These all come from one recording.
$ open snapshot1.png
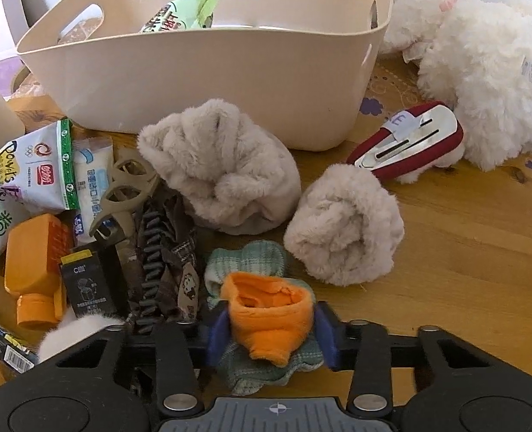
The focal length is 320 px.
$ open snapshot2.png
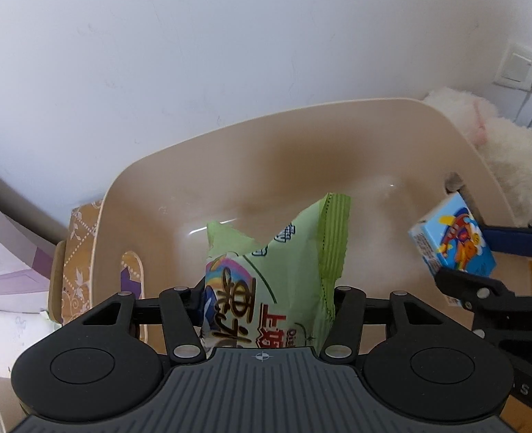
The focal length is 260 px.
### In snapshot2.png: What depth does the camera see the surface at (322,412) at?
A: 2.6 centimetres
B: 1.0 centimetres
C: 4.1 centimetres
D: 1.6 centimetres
C

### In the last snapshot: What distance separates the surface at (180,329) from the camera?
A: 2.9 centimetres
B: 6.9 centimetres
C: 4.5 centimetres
B

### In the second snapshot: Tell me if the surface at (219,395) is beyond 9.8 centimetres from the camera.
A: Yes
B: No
B

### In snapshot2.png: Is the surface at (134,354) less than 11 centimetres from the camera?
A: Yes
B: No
A

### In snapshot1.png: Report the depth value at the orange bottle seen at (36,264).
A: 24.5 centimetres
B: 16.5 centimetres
B

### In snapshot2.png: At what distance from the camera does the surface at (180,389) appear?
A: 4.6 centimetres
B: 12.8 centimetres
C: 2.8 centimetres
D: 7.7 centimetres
A

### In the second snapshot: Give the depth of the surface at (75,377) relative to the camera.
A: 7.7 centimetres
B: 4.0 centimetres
B

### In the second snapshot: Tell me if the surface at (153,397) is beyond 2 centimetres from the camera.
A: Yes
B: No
A

